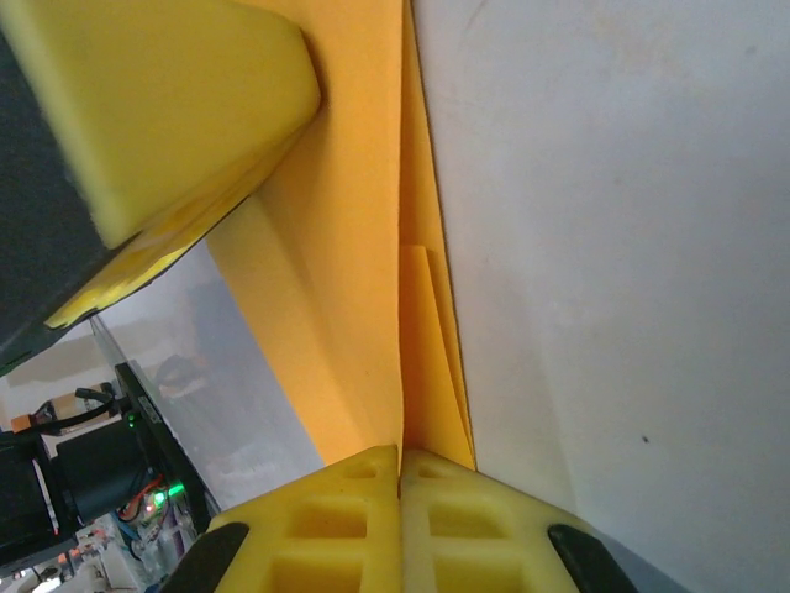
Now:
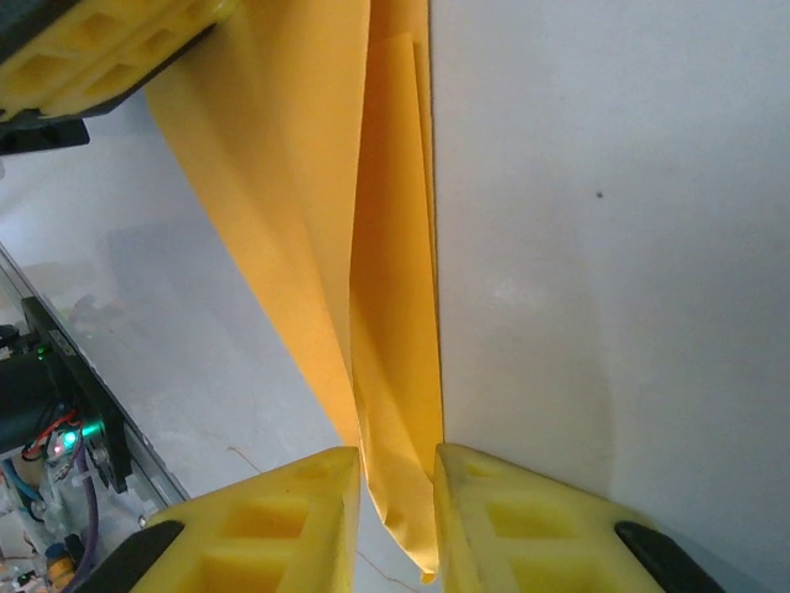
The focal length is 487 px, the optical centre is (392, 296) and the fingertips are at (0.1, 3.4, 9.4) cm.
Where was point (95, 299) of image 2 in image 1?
[179, 359]
